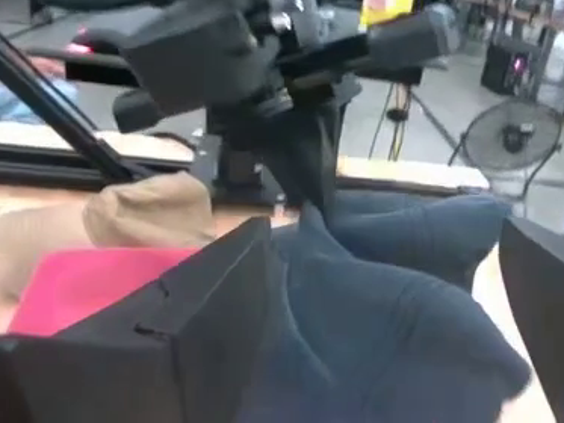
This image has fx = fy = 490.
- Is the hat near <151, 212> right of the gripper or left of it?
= left
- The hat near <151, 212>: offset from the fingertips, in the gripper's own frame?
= left 20.8 cm, down 17.3 cm and forward 34.7 cm
